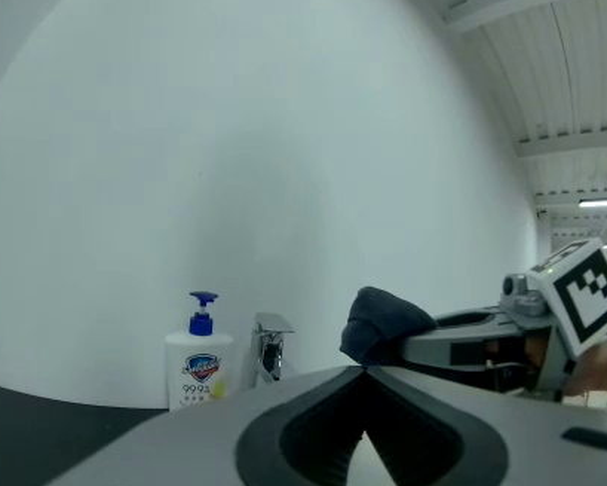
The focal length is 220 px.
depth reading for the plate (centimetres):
not in this picture
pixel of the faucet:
(x=273, y=352)
